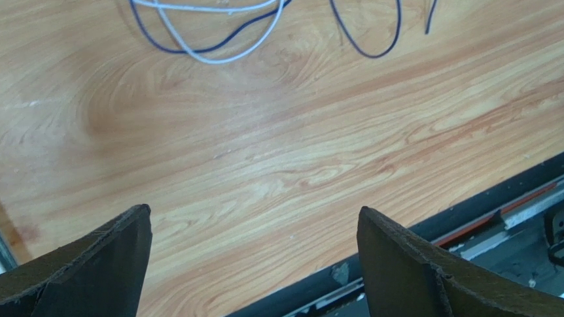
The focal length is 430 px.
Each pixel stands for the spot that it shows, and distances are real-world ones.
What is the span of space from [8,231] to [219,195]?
0.428 ft

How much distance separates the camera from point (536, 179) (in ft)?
1.359

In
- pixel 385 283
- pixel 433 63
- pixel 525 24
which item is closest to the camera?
pixel 385 283

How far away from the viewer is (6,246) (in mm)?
229

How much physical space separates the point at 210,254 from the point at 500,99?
274 mm

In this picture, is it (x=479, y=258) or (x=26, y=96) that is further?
(x=479, y=258)

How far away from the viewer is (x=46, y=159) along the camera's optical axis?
242 mm

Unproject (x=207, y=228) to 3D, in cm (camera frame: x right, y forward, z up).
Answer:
(-5.2, 29.1, -4.8)

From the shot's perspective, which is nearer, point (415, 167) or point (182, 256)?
point (182, 256)

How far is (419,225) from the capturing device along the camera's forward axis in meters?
0.369

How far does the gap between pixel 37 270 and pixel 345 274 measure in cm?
30.6

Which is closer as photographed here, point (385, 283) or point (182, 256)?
point (385, 283)

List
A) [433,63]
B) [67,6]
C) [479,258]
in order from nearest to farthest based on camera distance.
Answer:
[67,6]
[433,63]
[479,258]

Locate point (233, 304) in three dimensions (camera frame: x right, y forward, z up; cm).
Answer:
(-3.7, 31.2, -10.9)

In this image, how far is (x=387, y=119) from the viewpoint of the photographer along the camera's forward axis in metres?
0.330

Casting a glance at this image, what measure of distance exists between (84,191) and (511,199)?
372mm

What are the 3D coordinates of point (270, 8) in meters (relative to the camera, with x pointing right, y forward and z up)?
(-0.008, 0.276, 0.097)

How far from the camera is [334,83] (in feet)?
1.003

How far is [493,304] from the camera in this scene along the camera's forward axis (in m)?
0.070

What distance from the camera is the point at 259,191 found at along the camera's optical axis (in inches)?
11.83

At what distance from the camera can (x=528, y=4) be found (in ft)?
1.182

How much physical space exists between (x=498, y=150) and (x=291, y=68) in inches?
8.33

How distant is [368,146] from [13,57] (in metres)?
0.242
